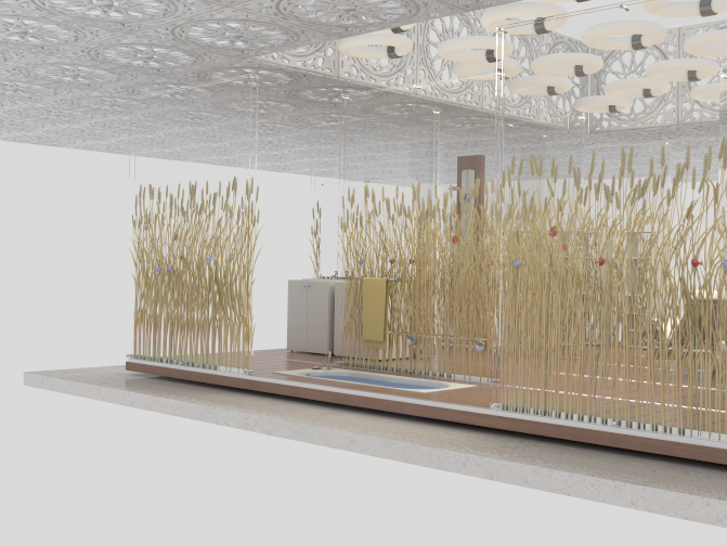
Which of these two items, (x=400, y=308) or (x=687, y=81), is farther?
(x=400, y=308)

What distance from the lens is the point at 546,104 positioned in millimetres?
6337

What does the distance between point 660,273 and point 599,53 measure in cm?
142

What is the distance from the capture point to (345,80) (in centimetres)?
951

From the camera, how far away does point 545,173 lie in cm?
634

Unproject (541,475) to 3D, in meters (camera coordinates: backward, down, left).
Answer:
(-5.57, 1.15, -1.01)

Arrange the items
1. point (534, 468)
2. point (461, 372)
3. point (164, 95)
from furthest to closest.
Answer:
1. point (164, 95)
2. point (461, 372)
3. point (534, 468)

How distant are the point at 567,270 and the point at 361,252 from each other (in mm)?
3126

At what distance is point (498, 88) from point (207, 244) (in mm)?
3248

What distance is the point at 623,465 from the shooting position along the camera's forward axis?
570cm

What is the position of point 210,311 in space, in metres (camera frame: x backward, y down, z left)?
(-8.58, 0.35, 1.37)

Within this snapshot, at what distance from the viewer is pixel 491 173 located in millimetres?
8108

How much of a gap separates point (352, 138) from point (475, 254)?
1795 millimetres

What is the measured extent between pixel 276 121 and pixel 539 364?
677 centimetres

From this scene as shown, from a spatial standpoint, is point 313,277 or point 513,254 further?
point 313,277

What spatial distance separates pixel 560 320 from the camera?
626 centimetres

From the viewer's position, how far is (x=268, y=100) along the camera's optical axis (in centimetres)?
1062

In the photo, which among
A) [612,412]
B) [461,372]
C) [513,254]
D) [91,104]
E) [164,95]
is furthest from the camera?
[91,104]

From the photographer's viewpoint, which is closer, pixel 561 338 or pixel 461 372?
pixel 561 338

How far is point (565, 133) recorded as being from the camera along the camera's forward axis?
625cm

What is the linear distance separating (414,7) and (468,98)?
1622 millimetres

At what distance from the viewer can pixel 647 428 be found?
19.3ft

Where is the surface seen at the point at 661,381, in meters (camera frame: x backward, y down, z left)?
(-5.82, 0.65, -1.75)
